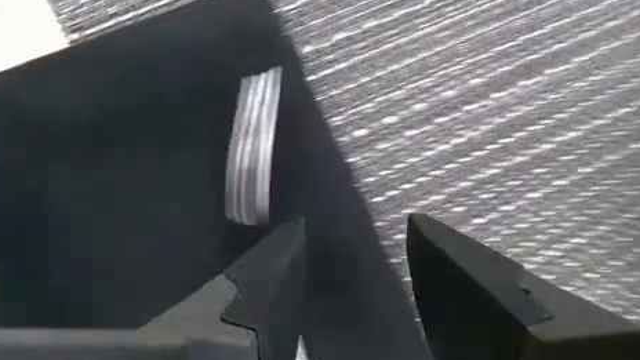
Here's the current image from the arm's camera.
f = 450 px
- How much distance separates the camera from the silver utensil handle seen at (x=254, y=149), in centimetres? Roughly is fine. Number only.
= 13
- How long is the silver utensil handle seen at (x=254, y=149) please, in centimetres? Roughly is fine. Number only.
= 4
